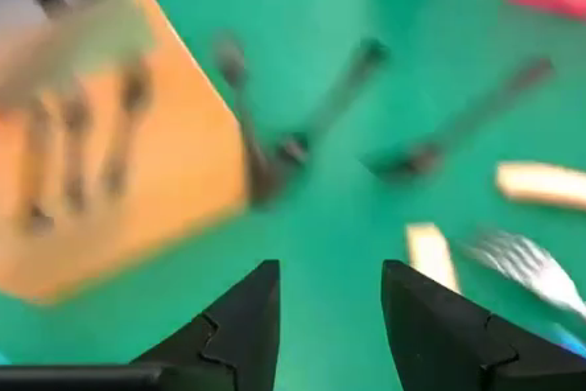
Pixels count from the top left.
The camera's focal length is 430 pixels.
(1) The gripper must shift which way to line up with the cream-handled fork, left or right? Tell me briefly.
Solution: The cream-handled fork? right.
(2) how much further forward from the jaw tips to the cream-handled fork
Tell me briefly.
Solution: I'd say 13.2 cm.
